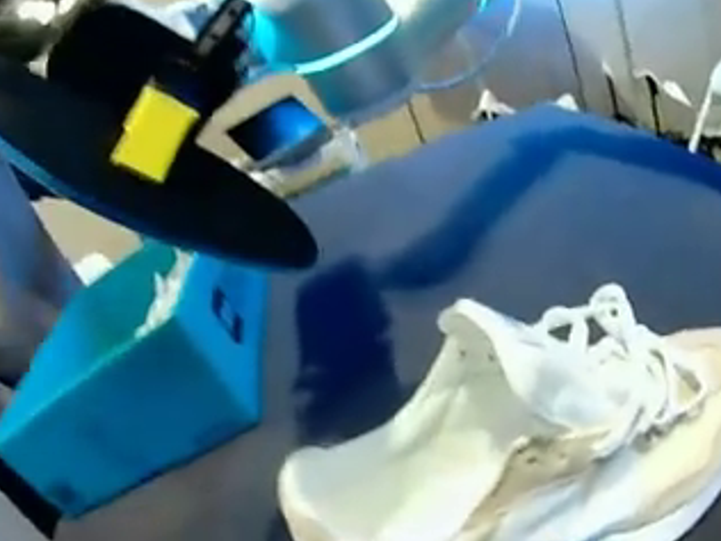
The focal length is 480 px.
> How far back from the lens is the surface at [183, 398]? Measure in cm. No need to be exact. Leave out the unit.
41
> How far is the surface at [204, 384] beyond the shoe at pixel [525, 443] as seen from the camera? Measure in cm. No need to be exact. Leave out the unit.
25
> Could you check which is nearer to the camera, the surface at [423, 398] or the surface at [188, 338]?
surface at [423, 398]
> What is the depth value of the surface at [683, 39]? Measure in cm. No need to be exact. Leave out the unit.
186
